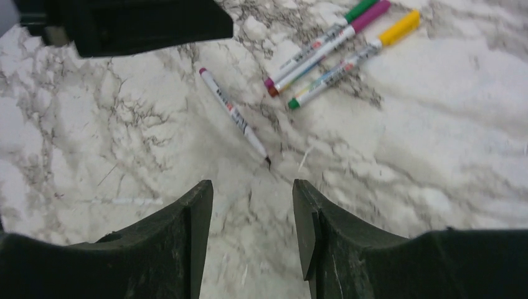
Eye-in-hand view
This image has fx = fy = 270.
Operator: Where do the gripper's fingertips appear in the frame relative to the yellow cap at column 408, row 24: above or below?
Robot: below
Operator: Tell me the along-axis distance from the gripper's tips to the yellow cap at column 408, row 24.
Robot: 156 millimeters
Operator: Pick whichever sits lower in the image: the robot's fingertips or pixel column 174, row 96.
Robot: the robot's fingertips
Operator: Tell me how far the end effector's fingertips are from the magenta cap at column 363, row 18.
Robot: 201 millimeters
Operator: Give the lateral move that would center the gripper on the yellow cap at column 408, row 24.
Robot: 135 millimeters to the right
